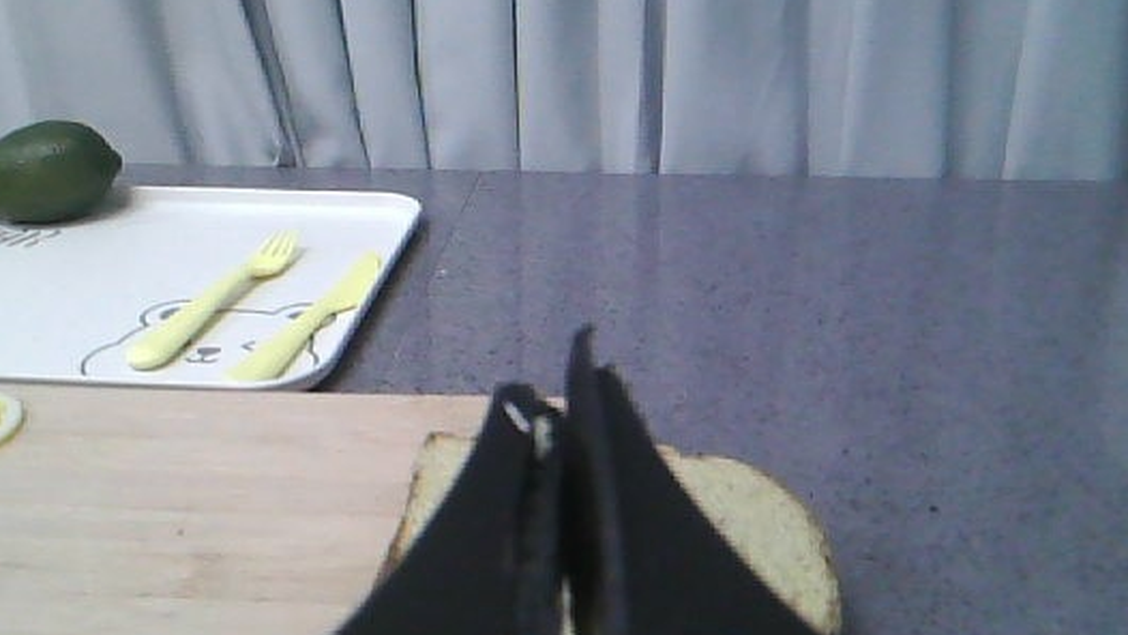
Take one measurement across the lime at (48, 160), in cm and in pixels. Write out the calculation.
Physical size ≈ 6.7 cm
Endpoints: (48, 121), (48, 222)
Apparent size = 222 − 121 = 101 px
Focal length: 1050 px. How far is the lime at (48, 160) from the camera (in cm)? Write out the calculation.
Depth = focal length × physical size / apparent size = 1050 × 6.7 / 101 = 69.7 cm
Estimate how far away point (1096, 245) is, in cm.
67.1
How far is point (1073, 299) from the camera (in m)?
0.593
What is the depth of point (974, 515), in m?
0.407
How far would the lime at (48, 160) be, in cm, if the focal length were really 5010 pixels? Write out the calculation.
Depth = focal length × physical size / apparent size = 5010 × 6.7 / 101 = 332.3 cm
